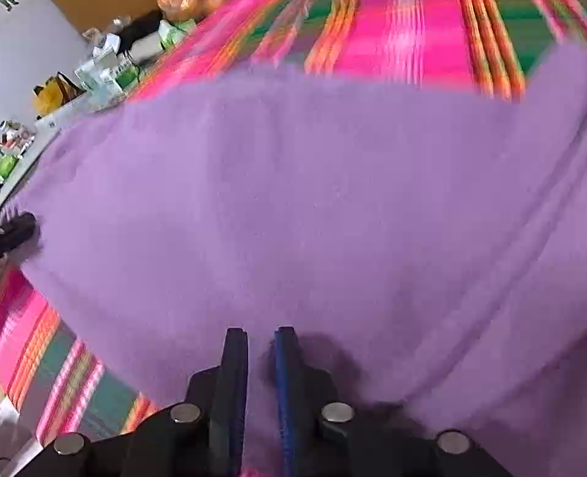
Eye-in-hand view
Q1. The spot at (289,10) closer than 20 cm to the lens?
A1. no

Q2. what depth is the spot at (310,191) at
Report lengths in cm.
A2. 16 cm

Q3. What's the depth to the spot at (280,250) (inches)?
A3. 6 in

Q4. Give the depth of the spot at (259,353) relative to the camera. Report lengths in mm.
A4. 130 mm

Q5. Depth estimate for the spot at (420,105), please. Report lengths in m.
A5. 0.17 m

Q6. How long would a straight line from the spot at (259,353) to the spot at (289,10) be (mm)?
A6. 394 mm

